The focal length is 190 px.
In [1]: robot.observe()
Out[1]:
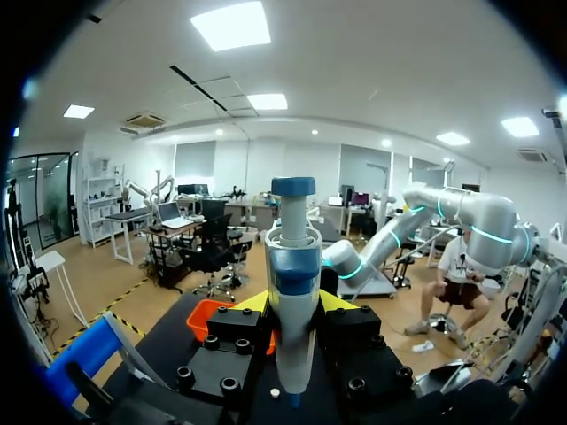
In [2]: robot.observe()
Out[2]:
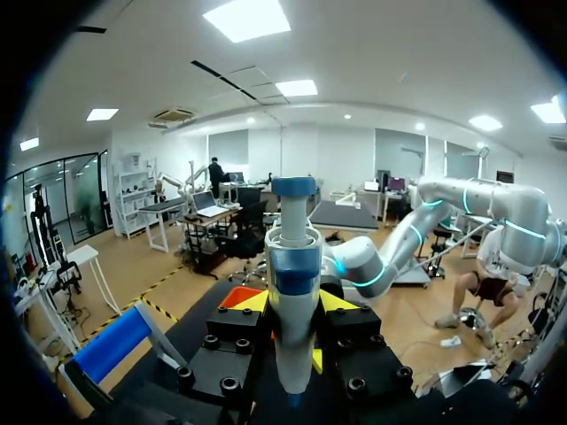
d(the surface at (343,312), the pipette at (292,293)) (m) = 0.03
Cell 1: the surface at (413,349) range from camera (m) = 1.12
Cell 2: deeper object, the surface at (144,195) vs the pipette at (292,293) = surface at (144,195)
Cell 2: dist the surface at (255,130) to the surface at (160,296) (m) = 4.92
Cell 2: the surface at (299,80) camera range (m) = 2.20
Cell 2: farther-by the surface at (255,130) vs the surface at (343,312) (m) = 4.93
